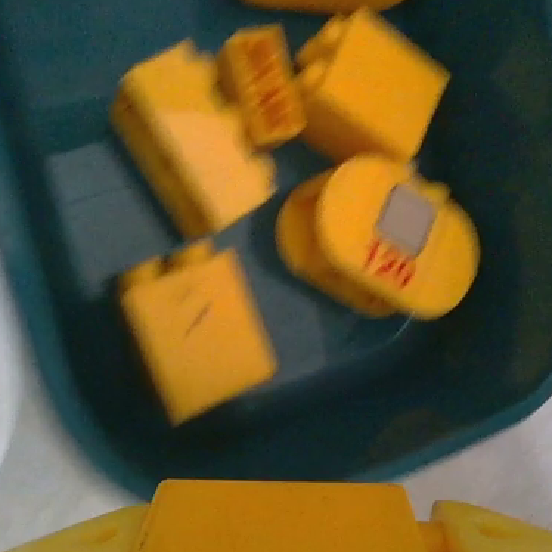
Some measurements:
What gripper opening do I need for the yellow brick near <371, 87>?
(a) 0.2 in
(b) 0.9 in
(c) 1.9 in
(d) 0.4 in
c

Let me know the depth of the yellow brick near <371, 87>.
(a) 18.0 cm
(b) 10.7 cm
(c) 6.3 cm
a

